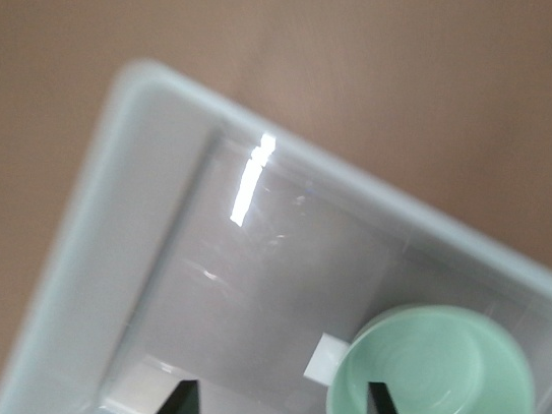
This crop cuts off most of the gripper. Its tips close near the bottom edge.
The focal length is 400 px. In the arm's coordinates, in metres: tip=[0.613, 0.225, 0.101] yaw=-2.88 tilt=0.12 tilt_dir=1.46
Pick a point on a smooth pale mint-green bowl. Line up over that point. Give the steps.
Smooth pale mint-green bowl: at (432, 391)
Spot straight below the gripper: (299, 309)
Offset right in the picture ≈ 0.091 m
Offset up in the picture ≈ -0.059 m
Picture right, in the arm's axes = (cos(yaw), sin(yaw)) = (cos(-2.88), sin(-2.88)) = (-0.966, -0.259)
Picture up, in the arm's axes = (-sin(yaw), cos(yaw)) = (0.259, -0.966)
Move = offset right × picture right + offset up × picture up = 0.091 × (-0.966, -0.259) + (-0.059) × (0.259, -0.966) = (-0.103, 0.033) m
New position = tip + move = (0.613, 0.225) + (-0.103, 0.033) = (0.510, 0.258) m
Distance to move = √((-0.103)² + 0.033²) = 0.108 m
Lined up before the move (within 0.02 m)? 0.108 ≥ 0.02, so no
